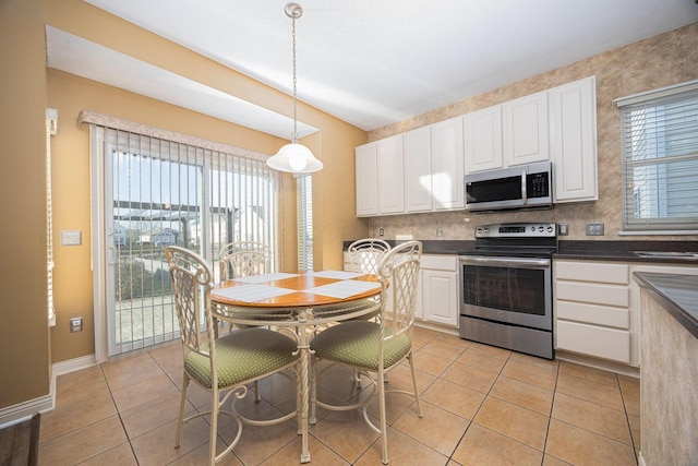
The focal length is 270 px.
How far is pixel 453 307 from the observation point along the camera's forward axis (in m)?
2.84

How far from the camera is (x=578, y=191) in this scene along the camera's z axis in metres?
2.37

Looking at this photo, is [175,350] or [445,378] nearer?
[445,378]

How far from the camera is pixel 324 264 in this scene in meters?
3.54

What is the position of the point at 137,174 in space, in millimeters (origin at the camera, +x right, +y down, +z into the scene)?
(-1997, -557, 2549)

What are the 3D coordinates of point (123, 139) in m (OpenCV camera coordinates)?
(-2.06, -0.86, 2.46)

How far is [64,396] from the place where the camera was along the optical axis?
185 centimetres

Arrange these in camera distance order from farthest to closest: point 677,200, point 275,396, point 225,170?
point 225,170, point 677,200, point 275,396

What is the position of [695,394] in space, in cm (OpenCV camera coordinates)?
(86, 40, 67)

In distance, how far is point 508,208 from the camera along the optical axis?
9.11 feet

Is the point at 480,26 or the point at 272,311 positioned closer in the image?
the point at 272,311

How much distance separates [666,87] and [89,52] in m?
4.46

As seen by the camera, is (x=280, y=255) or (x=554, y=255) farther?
(x=280, y=255)

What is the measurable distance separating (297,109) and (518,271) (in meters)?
2.89

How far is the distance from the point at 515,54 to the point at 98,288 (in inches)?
167

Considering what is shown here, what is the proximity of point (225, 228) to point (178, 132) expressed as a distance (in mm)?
1097

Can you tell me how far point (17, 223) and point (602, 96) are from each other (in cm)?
454

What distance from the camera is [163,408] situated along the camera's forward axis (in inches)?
68.1

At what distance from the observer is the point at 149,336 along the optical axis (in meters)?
2.63

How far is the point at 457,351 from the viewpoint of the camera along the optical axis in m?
2.50

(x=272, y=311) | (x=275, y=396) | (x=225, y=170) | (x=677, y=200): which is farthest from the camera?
(x=225, y=170)

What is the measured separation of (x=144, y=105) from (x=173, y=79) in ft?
1.82

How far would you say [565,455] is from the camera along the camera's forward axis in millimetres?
1315
